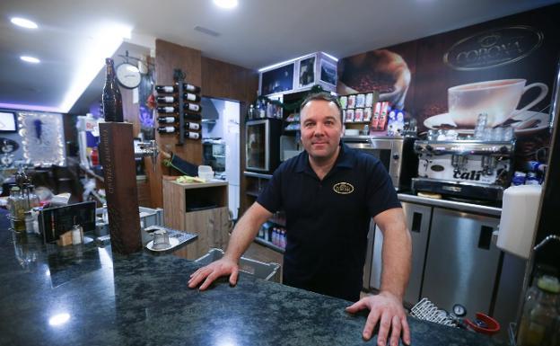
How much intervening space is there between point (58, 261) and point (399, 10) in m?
3.01

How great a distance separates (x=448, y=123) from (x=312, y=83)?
1.66m

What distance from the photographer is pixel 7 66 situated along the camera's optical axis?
4348 mm

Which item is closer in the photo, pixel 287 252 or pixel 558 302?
pixel 558 302

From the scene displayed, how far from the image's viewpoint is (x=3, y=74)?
484cm

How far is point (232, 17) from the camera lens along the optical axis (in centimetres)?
249

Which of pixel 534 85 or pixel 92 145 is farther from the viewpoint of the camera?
pixel 92 145

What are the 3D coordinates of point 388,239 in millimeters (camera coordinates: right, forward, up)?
(483, 1103, -296)

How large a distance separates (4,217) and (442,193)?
3278mm

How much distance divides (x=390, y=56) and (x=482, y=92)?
3.67ft

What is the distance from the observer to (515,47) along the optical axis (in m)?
2.31

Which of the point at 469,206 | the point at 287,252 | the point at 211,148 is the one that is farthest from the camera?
the point at 211,148

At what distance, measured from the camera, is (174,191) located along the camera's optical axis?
2832 mm

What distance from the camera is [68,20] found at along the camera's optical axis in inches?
103

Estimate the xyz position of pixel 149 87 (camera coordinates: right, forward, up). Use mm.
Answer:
(-1834, 3469, 1197)

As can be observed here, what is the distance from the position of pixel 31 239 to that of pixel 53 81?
6.21 meters

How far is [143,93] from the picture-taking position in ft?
12.1

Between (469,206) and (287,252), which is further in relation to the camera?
(469,206)

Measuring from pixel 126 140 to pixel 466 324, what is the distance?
5.39 ft

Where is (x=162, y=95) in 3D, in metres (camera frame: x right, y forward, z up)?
(-1.49, 3.15, 0.98)

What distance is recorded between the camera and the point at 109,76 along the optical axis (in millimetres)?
1006

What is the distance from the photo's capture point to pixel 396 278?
3.12 feet

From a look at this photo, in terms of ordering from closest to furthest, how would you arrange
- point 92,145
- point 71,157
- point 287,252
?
point 287,252
point 92,145
point 71,157
